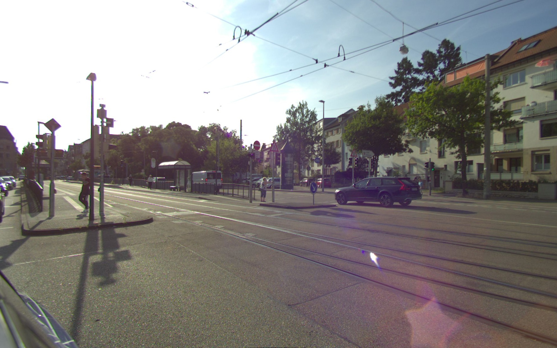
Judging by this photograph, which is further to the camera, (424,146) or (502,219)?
(424,146)

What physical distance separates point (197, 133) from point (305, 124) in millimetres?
30501

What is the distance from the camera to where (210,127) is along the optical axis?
253 feet

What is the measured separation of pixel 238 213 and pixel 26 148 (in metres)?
47.0

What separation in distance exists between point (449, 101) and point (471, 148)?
467 centimetres

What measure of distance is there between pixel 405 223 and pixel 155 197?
764 inches

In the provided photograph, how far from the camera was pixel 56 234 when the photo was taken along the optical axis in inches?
294

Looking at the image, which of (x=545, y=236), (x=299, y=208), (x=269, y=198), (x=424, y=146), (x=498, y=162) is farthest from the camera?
(x=424, y=146)

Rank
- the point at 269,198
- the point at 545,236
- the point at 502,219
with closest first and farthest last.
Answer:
the point at 545,236 < the point at 502,219 < the point at 269,198

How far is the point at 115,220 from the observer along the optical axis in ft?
30.3

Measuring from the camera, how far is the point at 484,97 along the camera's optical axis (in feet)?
80.1

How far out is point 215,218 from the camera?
1050 centimetres

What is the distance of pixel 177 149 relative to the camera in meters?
55.7

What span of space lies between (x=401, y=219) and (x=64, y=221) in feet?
36.0

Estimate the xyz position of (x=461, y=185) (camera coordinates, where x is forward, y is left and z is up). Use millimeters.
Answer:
(28612, -18534, -1208)

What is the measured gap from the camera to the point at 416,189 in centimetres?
1324

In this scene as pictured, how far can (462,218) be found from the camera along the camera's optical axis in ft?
33.7

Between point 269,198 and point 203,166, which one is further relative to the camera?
point 203,166

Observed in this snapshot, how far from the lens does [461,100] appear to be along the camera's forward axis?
2327 centimetres

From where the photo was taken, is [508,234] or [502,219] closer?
[508,234]

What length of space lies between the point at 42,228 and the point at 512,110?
127ft

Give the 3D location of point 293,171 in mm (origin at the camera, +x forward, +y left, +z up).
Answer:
(32798, -2167, 174)

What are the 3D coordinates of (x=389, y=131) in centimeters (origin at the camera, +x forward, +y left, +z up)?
(3300, -1314, 462)
